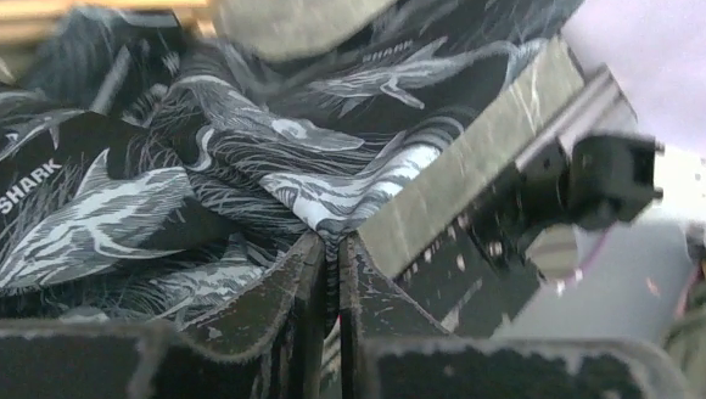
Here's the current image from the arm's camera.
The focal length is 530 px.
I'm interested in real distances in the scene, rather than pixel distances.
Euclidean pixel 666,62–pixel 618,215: 34 cm.
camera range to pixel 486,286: 55 cm.
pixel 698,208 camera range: 47 cm.
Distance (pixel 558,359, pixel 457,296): 51 cm.
